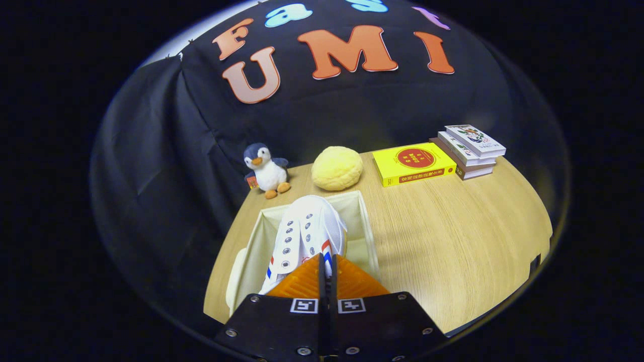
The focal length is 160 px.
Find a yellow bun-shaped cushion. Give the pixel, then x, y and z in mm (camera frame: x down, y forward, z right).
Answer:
(336, 168), at (-64, 474, 26)

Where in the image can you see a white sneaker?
(307, 234)

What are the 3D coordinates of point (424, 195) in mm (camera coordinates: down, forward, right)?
(26, 415, 277)

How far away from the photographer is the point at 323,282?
0.095 meters

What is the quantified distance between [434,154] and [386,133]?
27.1 centimetres

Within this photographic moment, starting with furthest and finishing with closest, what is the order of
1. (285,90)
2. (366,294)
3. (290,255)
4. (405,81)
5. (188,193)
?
(188,193)
(285,90)
(405,81)
(290,255)
(366,294)

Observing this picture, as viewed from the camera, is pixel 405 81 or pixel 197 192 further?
pixel 197 192

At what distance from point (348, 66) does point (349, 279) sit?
0.751 meters

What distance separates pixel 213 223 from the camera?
0.857m

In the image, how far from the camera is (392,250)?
31.7 centimetres

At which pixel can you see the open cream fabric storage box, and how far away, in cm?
[370,236], 18.7 cm

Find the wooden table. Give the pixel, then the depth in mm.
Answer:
[453,241], 274 mm

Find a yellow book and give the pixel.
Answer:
[412, 162]

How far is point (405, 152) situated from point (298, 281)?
0.583m

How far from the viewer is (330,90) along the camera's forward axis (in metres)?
0.585

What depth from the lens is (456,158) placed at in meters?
0.434

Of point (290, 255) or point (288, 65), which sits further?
point (288, 65)

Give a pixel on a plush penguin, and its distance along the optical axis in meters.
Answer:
[265, 170], 0.557 meters

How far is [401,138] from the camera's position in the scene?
0.691 metres

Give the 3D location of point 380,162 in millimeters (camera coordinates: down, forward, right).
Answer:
(-99, 537, 177)

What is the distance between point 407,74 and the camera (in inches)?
18.71

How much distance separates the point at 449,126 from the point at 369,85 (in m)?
0.405

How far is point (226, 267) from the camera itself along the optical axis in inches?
14.13
